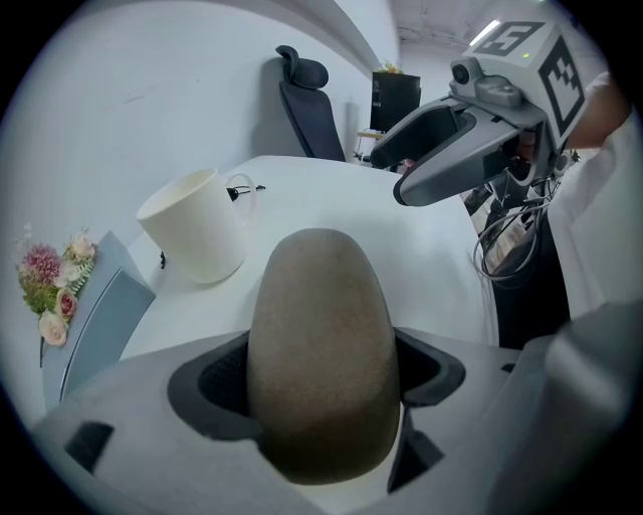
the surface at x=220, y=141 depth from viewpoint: 34 centimeters
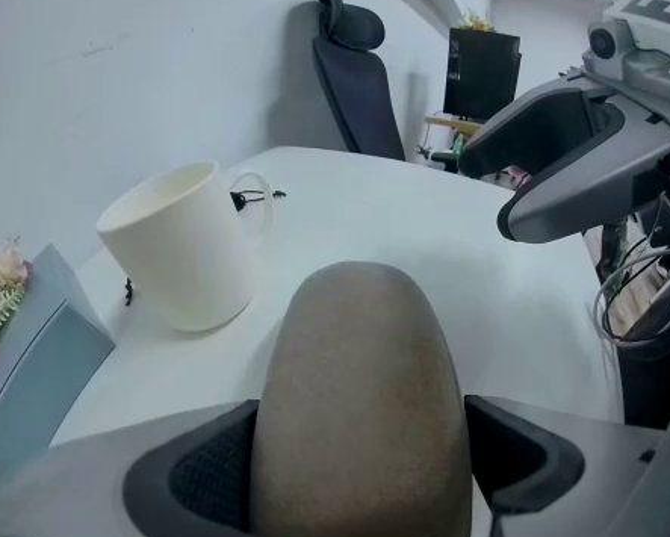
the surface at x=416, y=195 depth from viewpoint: 28 centimeters
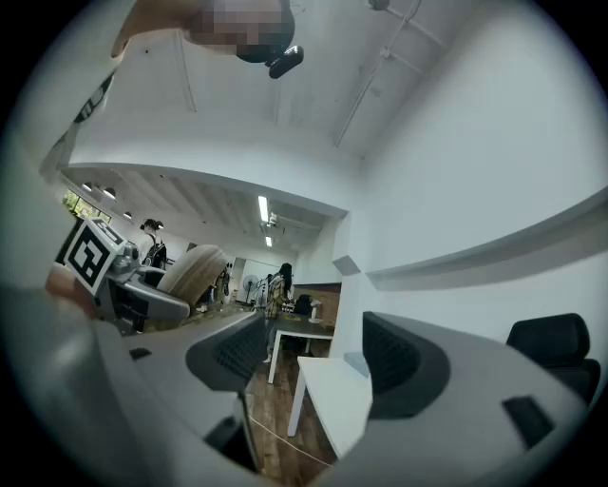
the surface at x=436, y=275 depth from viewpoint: 69 centimeters
